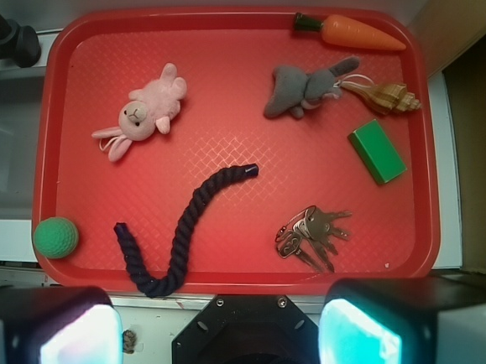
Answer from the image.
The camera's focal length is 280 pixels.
Physically, the green block at (x=370, y=142) is about 6.3 centimetres in length.
Looking through the camera, the green block at (x=370, y=142) is about 27.7 centimetres away.
The green block at (x=370, y=142) has a width of 3.4 centimetres.
